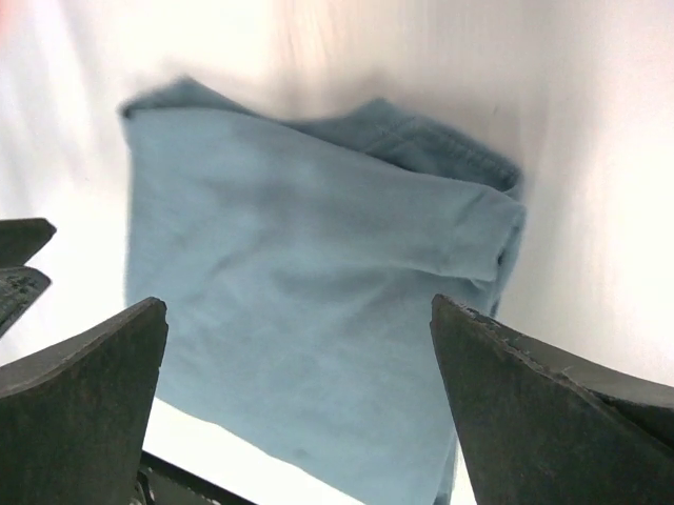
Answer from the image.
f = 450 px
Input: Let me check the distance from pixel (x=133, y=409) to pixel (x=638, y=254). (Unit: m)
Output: My estimate is 0.206 metres.
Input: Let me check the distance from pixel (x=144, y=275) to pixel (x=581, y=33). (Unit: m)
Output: My estimate is 0.293 metres.
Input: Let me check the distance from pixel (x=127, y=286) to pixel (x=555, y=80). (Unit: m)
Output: My estimate is 0.308 metres.
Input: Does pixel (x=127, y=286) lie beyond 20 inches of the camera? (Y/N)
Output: N
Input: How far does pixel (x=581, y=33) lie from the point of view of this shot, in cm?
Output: It's about 19.1 centimetres away.
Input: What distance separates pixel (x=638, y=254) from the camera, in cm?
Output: I'd estimate 20.3 centimetres.
